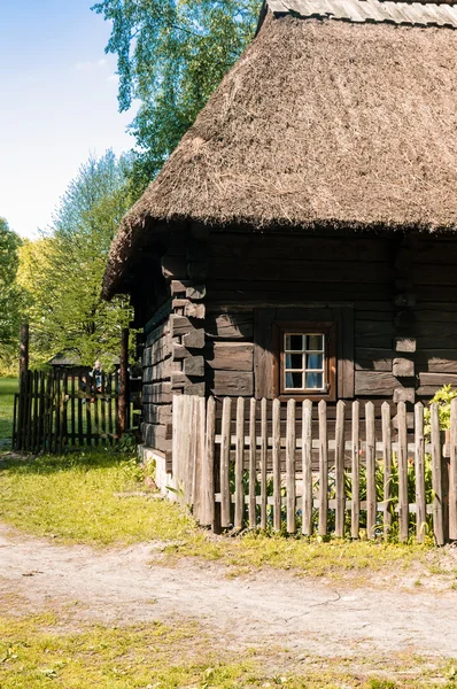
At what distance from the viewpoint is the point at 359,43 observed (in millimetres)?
11688

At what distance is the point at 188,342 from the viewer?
909 cm

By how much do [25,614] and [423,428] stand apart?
145 inches

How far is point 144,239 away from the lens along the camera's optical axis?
9383 mm

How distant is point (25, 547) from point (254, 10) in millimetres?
18483

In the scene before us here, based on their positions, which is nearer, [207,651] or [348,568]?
[207,651]

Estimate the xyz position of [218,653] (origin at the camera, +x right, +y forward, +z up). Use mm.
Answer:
(-55, 4152, -1729)

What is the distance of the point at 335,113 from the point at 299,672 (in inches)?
320

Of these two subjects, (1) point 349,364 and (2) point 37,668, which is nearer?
(2) point 37,668

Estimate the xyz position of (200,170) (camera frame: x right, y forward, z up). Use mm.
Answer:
(-334, 8828, 2066)

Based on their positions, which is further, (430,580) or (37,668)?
(430,580)

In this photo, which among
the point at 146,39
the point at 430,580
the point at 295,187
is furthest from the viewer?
the point at 146,39

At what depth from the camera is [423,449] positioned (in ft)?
21.6

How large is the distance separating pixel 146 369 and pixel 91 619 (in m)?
8.91

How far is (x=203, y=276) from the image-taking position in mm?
9086

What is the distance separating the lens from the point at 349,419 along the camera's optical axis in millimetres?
9570

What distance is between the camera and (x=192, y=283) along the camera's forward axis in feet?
30.0

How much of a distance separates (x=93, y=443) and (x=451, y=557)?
11083mm

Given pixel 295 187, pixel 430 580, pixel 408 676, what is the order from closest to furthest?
pixel 408 676
pixel 430 580
pixel 295 187

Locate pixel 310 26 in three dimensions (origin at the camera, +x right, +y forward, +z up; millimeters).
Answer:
(1305, 11812, 5045)

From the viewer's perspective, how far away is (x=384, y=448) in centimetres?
674

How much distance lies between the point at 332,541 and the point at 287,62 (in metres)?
7.30

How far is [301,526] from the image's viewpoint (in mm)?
7031
